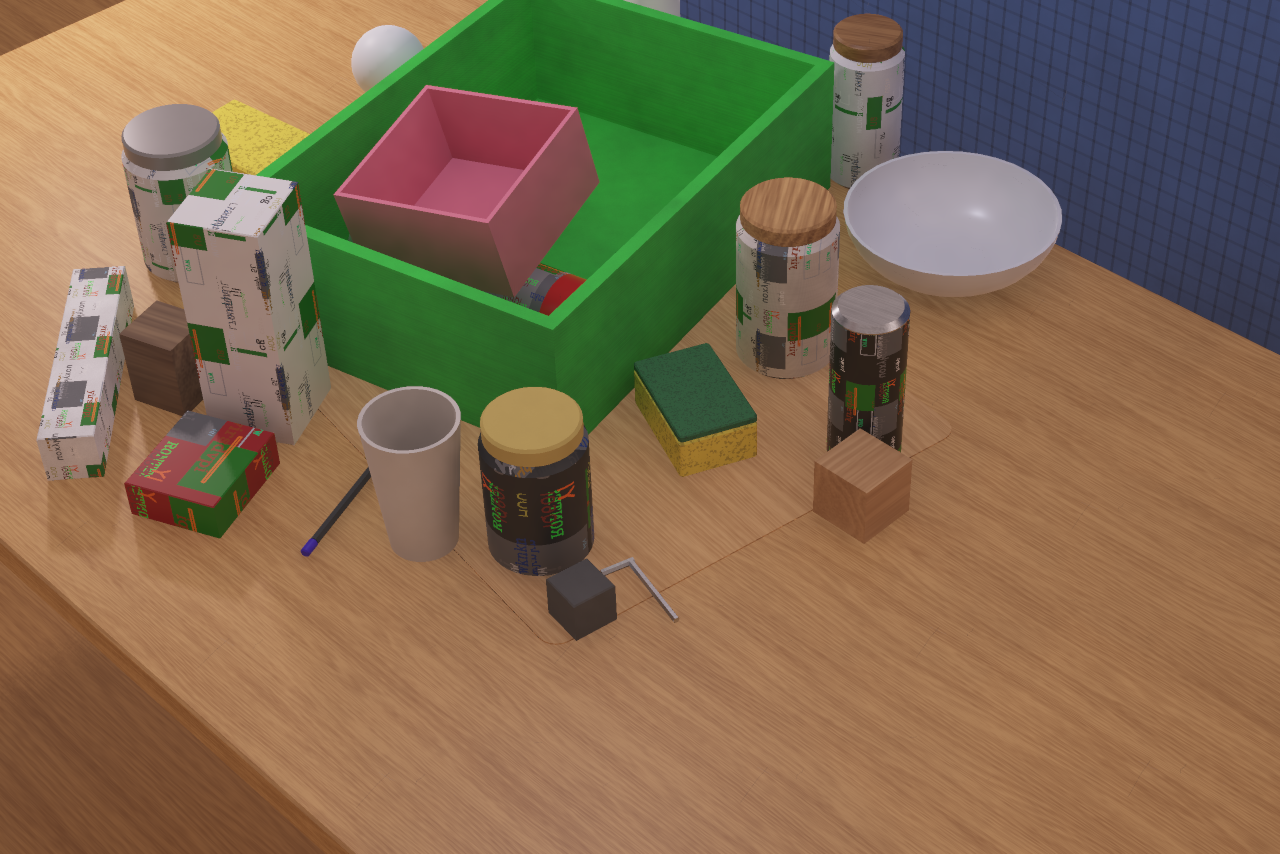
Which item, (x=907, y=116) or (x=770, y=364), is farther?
(x=907, y=116)

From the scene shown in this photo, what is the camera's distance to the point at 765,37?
6.976 feet

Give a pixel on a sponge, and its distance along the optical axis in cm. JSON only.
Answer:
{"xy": [695, 409], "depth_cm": 151.6}

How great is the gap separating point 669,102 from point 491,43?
0.158 meters

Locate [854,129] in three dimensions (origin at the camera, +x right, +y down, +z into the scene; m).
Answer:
(0.174, -0.242, 1.740)

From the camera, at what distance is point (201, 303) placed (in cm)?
149.2

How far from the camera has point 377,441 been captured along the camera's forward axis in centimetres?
144.0

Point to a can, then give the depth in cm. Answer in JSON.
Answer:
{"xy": [868, 365], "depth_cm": 144.6}

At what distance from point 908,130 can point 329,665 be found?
906mm

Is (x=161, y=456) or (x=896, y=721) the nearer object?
(x=896, y=721)

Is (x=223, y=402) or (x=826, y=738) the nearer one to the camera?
(x=826, y=738)

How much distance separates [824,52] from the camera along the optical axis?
2074 millimetres

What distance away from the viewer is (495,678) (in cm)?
138.1

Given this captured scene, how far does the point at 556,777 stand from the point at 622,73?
72.8cm

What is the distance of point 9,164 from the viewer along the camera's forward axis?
6.081 ft

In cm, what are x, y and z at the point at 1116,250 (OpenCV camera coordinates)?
(42.7, -15.8, 192.0)

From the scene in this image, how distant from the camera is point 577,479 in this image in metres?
1.403

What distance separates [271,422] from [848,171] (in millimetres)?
533

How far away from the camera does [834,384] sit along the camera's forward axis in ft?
4.842
